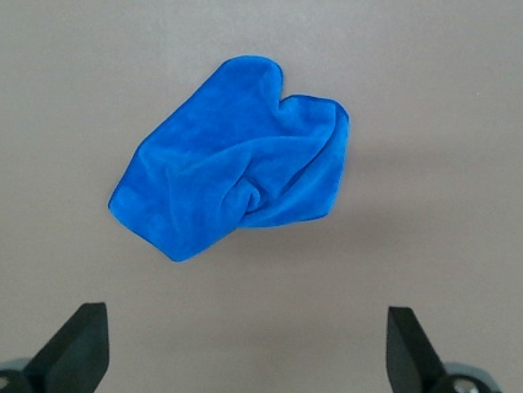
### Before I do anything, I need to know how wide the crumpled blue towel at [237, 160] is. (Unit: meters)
0.258

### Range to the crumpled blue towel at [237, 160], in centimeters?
54.2

